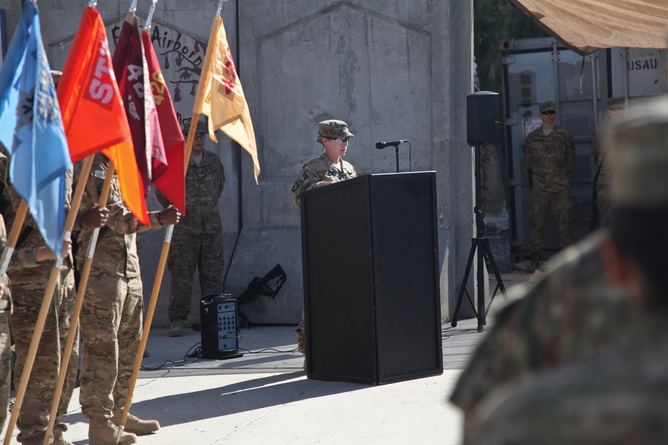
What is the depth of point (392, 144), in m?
13.148
